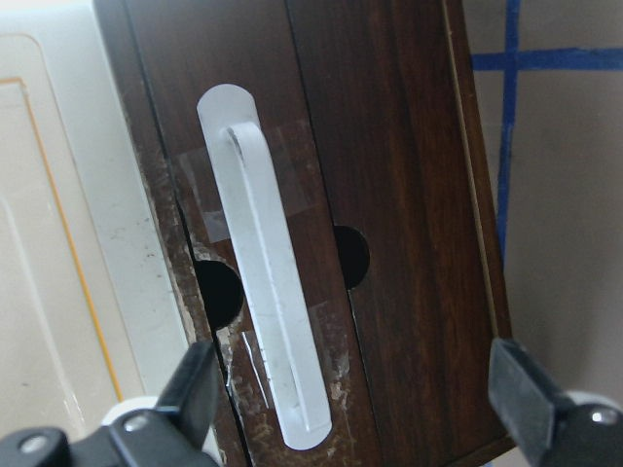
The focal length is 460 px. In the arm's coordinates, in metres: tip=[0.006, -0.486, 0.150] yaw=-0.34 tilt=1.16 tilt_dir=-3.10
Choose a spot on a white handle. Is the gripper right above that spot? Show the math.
White handle: at (238, 151)
Where the gripper would land: right of the image
Gap right in the image ≈ -0.093 m
Gap up in the image ≈ 0.040 m
Image right, in the arm's axes = (cos(yaw), sin(yaw)) = (cos(-0.34), sin(-0.34)) = (0.943, -0.333)
Image up, in the arm's axes = (-sin(yaw), cos(yaw)) = (0.333, 0.943)
Move = gap right × image right + gap up × image up = -0.093 × (0.943, -0.333) + 0.040 × (0.333, 0.943) = (-0.074, 0.069) m
New position = tip + move = (0.006, -0.486) + (-0.074, 0.069) = (-0.068, -0.417) m
Distance to move = √((-0.074)² + 0.069²) = 0.101 m
Lined up (within 0.02 m)? 0.101 ≥ 0.02, so no
